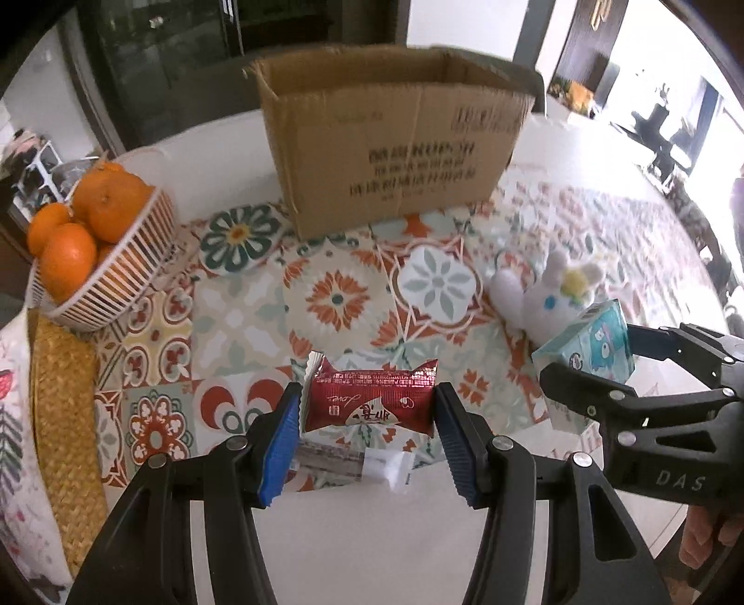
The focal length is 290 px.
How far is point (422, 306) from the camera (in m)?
0.246
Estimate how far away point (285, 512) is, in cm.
17.0
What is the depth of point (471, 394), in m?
0.215
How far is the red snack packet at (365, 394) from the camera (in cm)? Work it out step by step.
Actual span ~ 5.2 cm
Edges: (303, 391), (433, 399)
Apparent span = sqrt((433 - 303)**2 + (399 - 391)**2) = 130 px
Distance = focal length * actual span / apparent span = 290 * 5.2 / 130 = 11.6 cm
